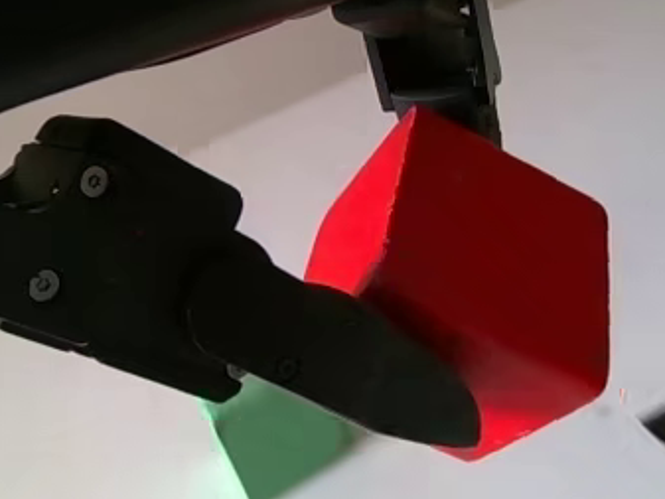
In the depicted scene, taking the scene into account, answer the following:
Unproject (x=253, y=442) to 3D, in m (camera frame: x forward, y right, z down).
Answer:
(0.292, -0.029, 0.070)

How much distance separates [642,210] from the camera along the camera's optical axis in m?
0.363

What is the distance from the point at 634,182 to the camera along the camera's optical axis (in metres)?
0.378

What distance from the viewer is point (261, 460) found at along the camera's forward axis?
297 millimetres

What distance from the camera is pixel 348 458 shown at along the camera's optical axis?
12.31 inches

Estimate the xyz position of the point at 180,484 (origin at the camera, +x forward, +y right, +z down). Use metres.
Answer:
(0.329, -0.063, 0.096)

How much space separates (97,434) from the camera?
1.203 feet

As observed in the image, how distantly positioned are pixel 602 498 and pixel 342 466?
0.313 feet

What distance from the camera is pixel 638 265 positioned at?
0.339 m

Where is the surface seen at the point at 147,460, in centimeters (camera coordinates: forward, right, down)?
(34.5, -8.1, 9.1)

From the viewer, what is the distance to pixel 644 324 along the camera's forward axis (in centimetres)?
31.7

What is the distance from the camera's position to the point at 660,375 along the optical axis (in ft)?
0.973

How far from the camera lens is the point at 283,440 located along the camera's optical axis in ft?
0.973
